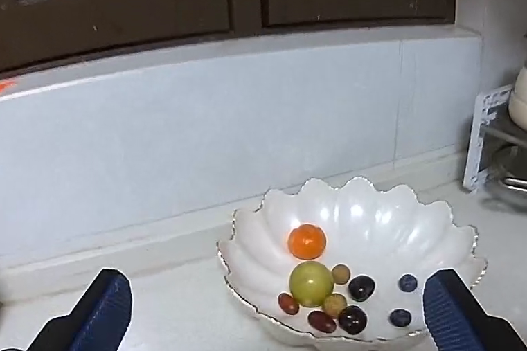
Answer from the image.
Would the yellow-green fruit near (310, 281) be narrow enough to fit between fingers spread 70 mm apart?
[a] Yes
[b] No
[a] Yes
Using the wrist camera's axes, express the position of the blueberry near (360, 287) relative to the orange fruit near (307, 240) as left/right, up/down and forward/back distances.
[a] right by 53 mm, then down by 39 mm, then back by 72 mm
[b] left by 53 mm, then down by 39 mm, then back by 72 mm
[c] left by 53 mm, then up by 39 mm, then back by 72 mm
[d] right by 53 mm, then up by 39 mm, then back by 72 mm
[a] right by 53 mm, then down by 39 mm, then back by 72 mm
